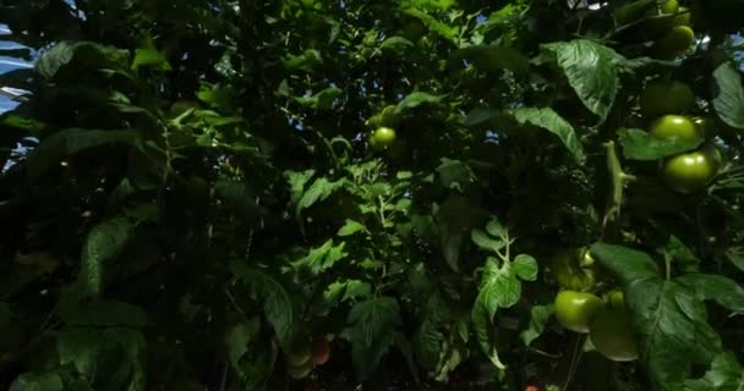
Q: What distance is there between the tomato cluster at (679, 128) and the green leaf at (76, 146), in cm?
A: about 74.4 cm
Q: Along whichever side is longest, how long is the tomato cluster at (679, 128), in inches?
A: about 5.6 in
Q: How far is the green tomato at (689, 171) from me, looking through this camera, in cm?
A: about 99.4 cm
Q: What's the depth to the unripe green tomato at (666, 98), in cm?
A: about 104.5 cm
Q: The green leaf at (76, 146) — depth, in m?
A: about 1.004 m
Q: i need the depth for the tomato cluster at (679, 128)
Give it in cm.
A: about 102.1 cm
